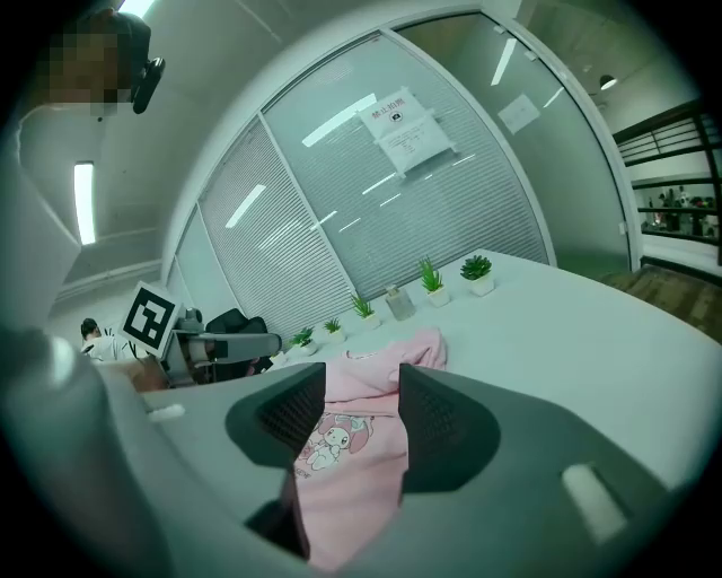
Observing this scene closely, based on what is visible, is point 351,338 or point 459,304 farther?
point 351,338

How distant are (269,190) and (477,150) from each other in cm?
127.5

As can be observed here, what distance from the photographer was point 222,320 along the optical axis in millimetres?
1073

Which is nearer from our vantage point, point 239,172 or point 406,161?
point 406,161

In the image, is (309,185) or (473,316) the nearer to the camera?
(473,316)

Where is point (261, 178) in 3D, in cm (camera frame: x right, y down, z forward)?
(-71.3, -73.6, 100.1)

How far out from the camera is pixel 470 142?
633 millimetres

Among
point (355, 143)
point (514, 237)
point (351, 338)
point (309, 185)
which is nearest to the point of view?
point (351, 338)

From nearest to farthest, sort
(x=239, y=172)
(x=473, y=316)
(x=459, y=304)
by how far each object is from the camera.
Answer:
(x=473, y=316), (x=459, y=304), (x=239, y=172)

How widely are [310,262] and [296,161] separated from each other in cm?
65.5

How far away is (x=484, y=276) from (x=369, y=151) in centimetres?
86.1

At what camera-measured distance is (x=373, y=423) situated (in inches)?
7.30

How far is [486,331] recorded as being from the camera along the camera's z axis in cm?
24.2

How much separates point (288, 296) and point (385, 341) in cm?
96.3

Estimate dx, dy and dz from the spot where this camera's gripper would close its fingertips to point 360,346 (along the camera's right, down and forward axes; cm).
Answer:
(0.3, 12.3, 35.1)

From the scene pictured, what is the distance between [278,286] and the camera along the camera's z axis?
1.178 meters

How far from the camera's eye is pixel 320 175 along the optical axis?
2.929ft

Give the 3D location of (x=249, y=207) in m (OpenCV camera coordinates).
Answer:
(-0.835, -0.564, 1.084)

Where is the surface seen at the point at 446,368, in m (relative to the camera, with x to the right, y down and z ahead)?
(0.126, 0.129, 0.225)

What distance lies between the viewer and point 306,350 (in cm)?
56.8

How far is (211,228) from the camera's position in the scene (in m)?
1.282

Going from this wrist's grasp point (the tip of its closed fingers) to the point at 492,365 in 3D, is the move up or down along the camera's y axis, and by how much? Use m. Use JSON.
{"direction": "down", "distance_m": 0.055}

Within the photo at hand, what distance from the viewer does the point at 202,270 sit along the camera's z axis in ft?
4.876

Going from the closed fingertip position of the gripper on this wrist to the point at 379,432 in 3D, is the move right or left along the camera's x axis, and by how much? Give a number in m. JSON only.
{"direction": "right", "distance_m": 0.029}

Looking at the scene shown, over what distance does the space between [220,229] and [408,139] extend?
1.619 metres

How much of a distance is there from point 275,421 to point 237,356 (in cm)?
15.2

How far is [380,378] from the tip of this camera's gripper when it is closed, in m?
0.157
